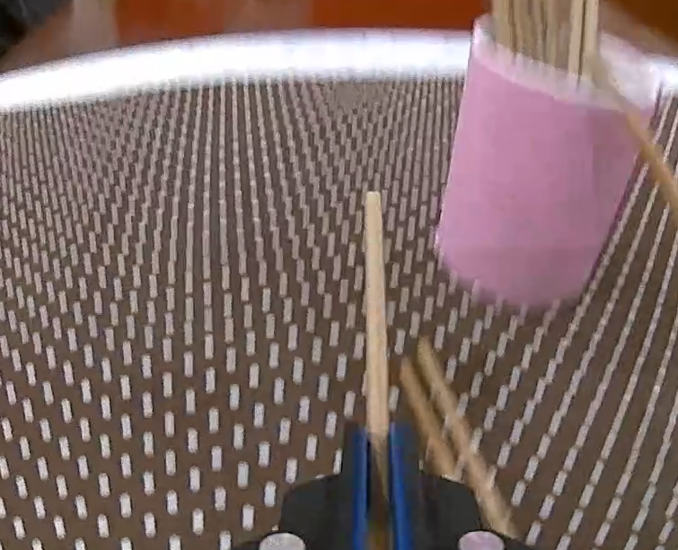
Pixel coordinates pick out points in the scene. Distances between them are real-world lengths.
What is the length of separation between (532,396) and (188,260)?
0.543ft

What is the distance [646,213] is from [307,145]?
213 millimetres

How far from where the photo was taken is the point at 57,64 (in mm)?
444

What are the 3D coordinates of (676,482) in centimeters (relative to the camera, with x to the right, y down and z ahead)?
(13.2, 8.1, 17.8)

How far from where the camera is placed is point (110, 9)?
57.8 cm

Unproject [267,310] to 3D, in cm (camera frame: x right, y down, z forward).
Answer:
(-3.1, 1.5, 23.6)

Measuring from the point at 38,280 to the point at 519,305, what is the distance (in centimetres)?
23.0

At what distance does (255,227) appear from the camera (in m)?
0.275

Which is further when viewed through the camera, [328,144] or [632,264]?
[328,144]

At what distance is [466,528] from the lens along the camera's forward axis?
83 mm

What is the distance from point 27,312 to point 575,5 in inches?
11.25

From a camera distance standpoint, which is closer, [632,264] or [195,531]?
[195,531]

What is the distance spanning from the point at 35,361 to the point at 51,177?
14.4 centimetres

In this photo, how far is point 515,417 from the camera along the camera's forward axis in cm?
20.1

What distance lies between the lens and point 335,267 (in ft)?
0.845

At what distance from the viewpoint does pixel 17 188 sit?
0.296 meters

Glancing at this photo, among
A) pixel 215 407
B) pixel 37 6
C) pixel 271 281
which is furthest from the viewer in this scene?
pixel 37 6

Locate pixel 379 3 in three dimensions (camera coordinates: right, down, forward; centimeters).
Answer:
(4.3, -31.3, 58.2)

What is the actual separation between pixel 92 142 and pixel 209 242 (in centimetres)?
14.0

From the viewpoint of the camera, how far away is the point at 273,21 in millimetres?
515

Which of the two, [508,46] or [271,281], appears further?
[271,281]

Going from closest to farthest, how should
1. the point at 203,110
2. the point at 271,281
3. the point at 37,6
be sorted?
the point at 271,281 < the point at 203,110 < the point at 37,6

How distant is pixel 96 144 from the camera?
1.090 feet
